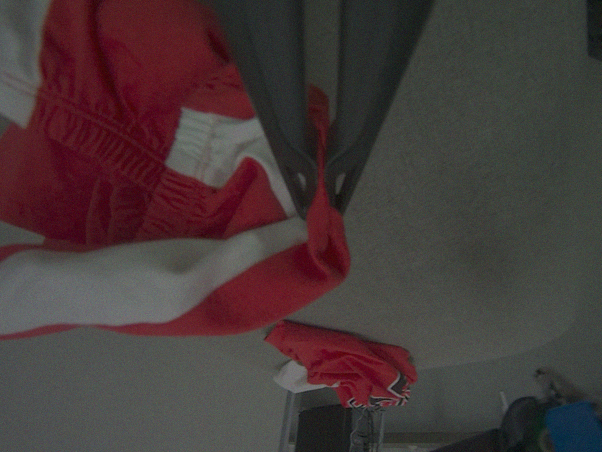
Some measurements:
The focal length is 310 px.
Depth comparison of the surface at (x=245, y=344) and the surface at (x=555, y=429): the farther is the surface at (x=245, y=344).
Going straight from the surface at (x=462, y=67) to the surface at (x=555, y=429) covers 0.167 meters.
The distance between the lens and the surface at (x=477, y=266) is 0.239 meters.
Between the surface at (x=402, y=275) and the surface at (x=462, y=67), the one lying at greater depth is the surface at (x=402, y=275).
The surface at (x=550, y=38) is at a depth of 0.126 meters.
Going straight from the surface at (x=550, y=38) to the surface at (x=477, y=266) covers 0.166 meters.
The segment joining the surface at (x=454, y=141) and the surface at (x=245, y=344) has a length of 0.379 meters.
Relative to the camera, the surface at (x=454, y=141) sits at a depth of 0.168 meters.
